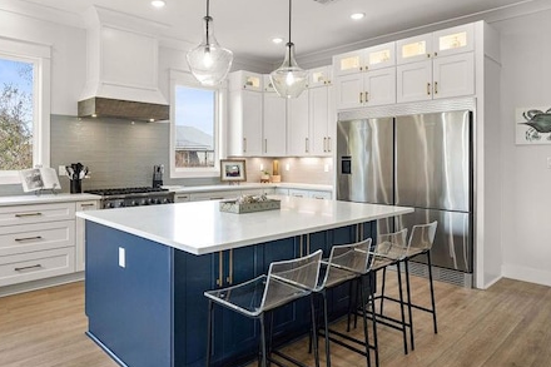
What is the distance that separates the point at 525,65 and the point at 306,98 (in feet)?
8.55

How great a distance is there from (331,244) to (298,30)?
10.0 feet

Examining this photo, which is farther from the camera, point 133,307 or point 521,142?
point 521,142

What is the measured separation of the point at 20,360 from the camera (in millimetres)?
2504

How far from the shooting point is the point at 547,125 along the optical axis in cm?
440

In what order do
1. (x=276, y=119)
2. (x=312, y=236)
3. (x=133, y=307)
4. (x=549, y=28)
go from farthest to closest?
(x=276, y=119)
(x=549, y=28)
(x=312, y=236)
(x=133, y=307)

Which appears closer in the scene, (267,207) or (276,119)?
(267,207)

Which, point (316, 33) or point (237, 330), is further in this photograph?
point (316, 33)

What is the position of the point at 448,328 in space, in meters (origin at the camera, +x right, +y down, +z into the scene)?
(1.28, 1.09, 3.27)

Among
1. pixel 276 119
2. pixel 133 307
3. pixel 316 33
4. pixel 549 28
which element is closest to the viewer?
pixel 133 307

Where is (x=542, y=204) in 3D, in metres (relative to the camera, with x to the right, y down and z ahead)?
(2.68, 0.21, 4.49)

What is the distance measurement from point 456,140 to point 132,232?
342 cm

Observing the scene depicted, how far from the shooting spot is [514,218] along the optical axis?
467 centimetres

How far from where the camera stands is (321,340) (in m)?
3.01

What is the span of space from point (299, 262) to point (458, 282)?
2.96 meters

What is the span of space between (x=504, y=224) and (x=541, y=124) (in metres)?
1.09

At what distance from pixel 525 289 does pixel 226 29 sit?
4.24 meters

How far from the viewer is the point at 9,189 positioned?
159 inches

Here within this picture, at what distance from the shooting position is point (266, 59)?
21.5 ft

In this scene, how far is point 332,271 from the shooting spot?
2577 mm

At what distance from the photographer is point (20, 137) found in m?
4.17

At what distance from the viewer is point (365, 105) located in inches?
199

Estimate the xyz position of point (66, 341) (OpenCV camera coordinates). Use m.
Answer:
(-1.46, 1.10, 2.79)
